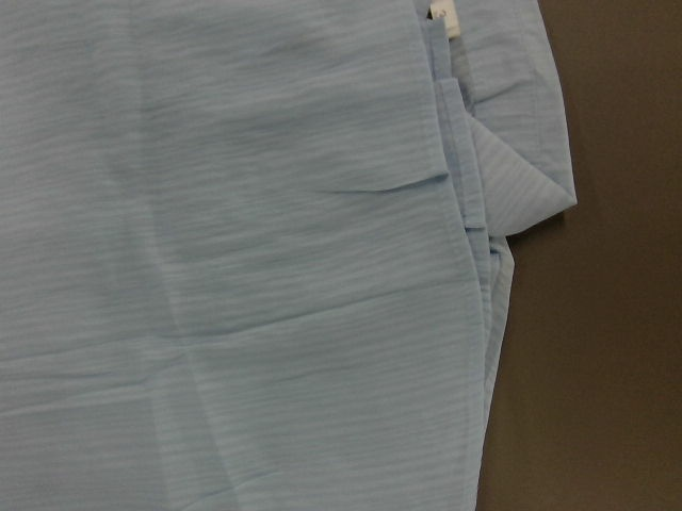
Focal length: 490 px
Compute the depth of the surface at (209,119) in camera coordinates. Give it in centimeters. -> Estimated at 26.0 cm.
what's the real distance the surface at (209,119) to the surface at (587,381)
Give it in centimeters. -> Looks like 23.4 cm.
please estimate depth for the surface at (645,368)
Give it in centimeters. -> The camera is 23.9 cm from the surface at (645,368).
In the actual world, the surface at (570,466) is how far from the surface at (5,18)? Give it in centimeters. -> It comes to 38.6 cm.
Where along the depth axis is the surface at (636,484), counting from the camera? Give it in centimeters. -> 23.8 cm, roughly.
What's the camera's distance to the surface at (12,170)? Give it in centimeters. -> The surface at (12,170) sits about 27.1 cm away.
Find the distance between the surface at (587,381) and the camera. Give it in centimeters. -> Approximately 24.2 cm.
